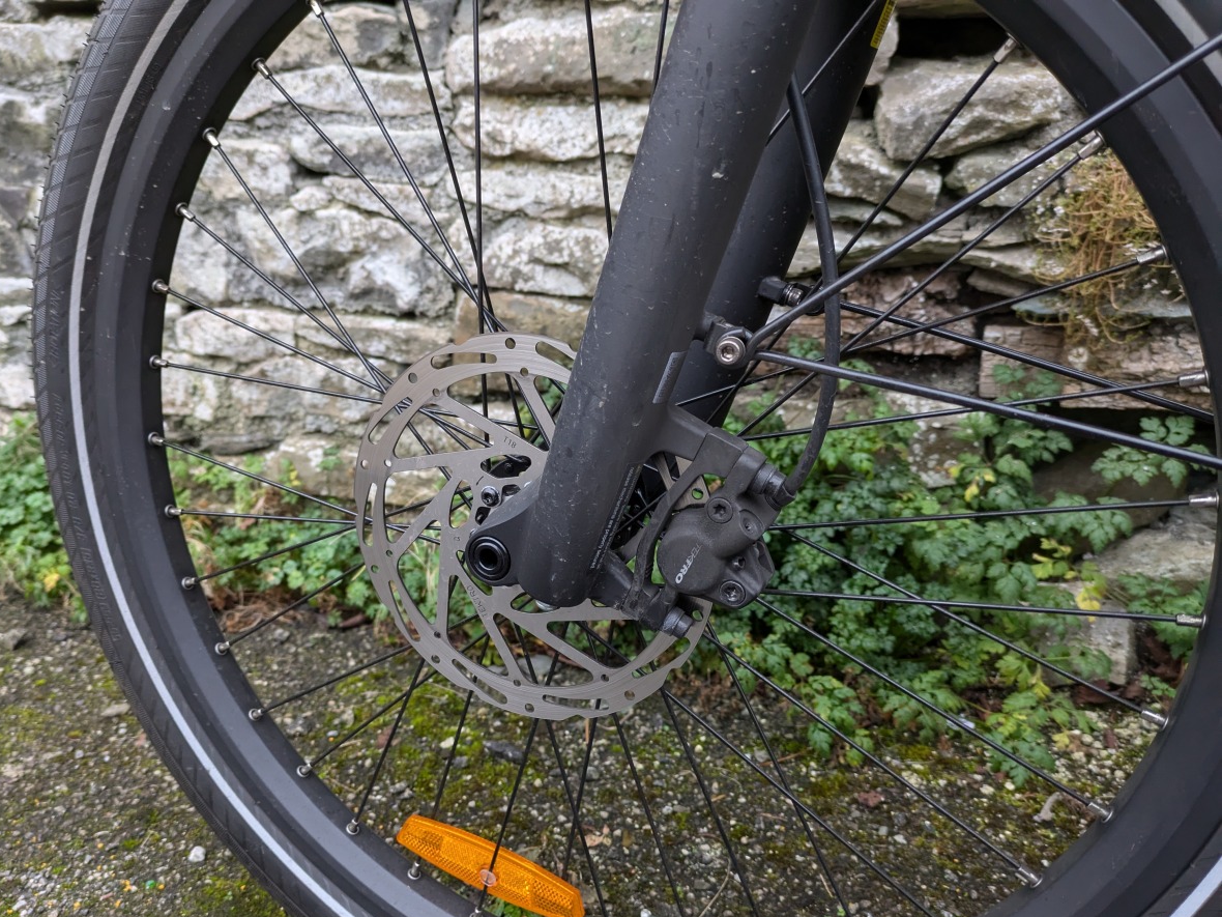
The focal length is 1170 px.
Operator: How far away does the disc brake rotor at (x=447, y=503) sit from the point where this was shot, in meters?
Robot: Maybe 0.562 meters.
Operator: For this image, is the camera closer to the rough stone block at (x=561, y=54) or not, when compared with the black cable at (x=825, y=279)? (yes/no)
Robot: No.
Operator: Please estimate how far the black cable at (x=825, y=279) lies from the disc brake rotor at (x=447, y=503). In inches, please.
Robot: They're about 8.0 inches apart.
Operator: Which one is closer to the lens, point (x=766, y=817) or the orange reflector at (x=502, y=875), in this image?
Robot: It's the orange reflector at (x=502, y=875).
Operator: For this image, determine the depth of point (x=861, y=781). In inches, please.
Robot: Close to 32.7 inches.
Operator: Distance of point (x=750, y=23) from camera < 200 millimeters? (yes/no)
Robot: No.
